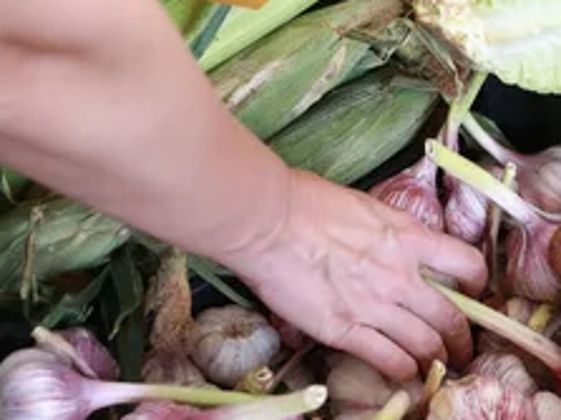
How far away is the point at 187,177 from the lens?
0.81 m

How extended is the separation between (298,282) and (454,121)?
0.26 metres

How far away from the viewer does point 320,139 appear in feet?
3.91

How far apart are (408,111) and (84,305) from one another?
0.33m

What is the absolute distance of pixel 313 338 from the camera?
3.45 ft

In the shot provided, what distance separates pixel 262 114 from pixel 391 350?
0.86 ft

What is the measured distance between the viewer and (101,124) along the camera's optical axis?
739mm

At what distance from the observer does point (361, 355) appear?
1015 millimetres

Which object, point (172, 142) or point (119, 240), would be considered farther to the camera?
point (119, 240)

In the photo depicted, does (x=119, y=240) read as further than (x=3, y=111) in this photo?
Yes

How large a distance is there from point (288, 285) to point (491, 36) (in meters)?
0.28

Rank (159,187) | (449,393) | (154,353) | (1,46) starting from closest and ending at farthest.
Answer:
(1,46), (159,187), (449,393), (154,353)

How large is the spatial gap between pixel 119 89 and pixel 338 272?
0.96 ft

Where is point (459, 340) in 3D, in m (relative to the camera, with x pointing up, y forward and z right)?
(-0.11, 1.05, 0.14)

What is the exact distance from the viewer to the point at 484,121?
120 centimetres

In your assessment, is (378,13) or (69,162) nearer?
(69,162)

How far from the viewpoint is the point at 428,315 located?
1035mm

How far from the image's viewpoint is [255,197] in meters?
0.87

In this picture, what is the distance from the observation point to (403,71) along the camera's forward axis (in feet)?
3.96

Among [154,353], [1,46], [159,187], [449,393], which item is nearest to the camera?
[1,46]

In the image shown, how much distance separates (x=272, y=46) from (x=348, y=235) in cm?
27

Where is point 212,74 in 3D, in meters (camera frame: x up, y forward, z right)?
(0.12, 1.18, -0.06)

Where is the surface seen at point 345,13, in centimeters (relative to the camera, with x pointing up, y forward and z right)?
(18, 118, 6)
